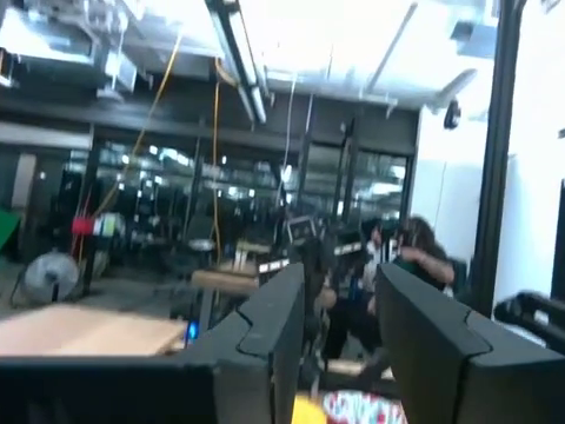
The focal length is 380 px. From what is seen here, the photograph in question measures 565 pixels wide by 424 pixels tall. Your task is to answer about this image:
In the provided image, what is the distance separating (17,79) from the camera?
460.7 centimetres

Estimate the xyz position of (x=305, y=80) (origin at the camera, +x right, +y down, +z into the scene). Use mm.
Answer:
(250, -1398, 4064)

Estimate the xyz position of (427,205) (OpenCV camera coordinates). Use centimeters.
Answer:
(151.2, -6.7, 386.4)

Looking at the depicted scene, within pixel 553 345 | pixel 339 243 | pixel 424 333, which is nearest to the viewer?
pixel 424 333

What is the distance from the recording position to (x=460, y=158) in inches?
150.91

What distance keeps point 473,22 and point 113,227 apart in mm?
4054

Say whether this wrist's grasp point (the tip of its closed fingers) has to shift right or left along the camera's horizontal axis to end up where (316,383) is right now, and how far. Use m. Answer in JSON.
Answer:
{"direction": "right", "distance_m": 0.047}

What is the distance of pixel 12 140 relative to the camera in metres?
4.597

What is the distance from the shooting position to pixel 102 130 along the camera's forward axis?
4.505 meters

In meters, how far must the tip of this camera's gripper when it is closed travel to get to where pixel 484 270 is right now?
0.725

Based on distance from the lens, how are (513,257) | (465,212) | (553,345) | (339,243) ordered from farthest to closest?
(465,212) > (513,257) > (553,345) > (339,243)

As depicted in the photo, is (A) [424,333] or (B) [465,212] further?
(B) [465,212]

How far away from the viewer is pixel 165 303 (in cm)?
425.9

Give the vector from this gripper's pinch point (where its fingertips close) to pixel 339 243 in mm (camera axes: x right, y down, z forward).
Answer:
(79, 32, 525)

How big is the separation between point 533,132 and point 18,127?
549.3cm

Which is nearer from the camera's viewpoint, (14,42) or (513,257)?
(513,257)

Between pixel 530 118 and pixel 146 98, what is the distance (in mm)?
4018

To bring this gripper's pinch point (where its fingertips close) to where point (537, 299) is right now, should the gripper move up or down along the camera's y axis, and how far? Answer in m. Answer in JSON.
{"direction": "down", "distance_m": 0.182}

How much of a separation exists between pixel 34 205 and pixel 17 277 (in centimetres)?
81.7

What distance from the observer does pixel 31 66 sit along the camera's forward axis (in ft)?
14.508

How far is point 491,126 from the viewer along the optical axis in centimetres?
73.8

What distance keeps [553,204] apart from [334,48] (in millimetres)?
2321

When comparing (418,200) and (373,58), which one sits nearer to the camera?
(373,58)

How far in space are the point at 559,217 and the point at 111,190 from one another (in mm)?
4367

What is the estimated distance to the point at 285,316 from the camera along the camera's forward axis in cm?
7.3

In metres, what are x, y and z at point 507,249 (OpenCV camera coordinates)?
(2.055, 0.338, 3.320)

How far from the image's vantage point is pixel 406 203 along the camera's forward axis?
410.2cm
